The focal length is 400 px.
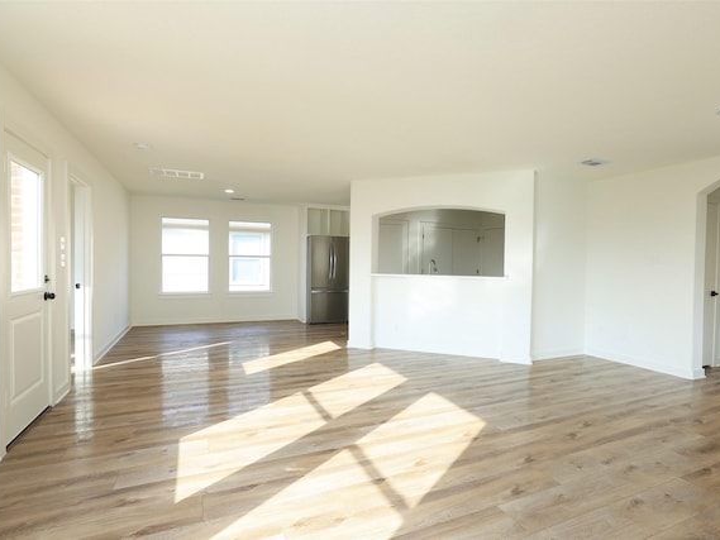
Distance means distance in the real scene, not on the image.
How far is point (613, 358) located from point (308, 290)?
552 centimetres

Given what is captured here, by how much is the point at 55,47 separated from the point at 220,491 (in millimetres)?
2695

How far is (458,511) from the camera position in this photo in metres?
2.09

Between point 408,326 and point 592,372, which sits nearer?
point 592,372

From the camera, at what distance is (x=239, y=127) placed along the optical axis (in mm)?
3627

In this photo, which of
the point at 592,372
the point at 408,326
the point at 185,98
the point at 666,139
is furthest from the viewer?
the point at 408,326

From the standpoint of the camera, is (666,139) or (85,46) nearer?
(85,46)

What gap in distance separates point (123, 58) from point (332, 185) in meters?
4.07

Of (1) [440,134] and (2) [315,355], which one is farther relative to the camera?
(2) [315,355]

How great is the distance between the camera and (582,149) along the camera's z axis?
13.4 ft

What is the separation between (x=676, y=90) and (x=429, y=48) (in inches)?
70.2

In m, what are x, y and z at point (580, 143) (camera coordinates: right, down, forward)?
(2.18, -1.25, 3.88)

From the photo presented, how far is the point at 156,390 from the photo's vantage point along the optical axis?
4.01 metres

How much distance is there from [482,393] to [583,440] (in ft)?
3.65

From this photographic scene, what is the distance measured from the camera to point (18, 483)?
2.33 meters

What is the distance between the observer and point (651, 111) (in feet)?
9.84

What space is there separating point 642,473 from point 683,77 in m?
2.50

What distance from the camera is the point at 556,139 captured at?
3.78 meters

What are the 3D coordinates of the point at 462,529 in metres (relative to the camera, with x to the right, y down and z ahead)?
(0.50, 1.27, 1.95)

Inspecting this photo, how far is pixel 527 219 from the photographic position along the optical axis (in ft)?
16.9

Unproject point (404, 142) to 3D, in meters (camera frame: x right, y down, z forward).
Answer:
(0.45, -1.28, 3.99)

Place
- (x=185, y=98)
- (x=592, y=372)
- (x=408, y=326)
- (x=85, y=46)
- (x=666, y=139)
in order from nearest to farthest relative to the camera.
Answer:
(x=85, y=46) < (x=185, y=98) < (x=666, y=139) < (x=592, y=372) < (x=408, y=326)

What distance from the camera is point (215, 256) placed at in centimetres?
834
